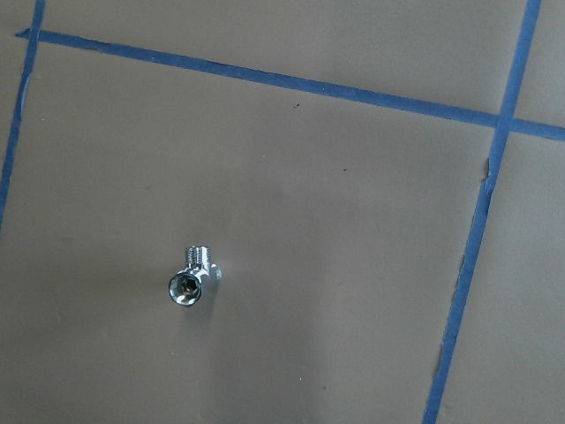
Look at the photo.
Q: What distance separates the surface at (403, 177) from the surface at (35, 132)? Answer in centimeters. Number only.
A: 31.7
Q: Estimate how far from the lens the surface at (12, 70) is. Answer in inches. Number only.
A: 14.2
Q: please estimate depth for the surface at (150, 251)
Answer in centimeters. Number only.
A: 34.8
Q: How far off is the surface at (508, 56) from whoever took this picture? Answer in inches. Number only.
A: 12.2
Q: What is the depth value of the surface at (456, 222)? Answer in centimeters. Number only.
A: 31.7
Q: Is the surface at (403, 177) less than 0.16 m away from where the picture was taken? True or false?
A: False
